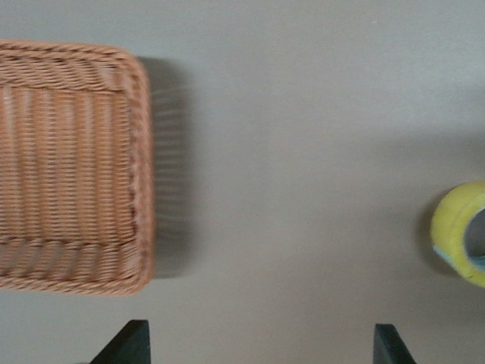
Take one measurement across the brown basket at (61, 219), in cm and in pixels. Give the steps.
Real size ≈ 24.3 cm
Edge pixels: (60, 43), (60, 291)
Size in pixels = 291 - 43 = 248 px
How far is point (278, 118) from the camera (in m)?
0.416
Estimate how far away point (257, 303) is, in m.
0.459
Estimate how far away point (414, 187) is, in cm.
43.3
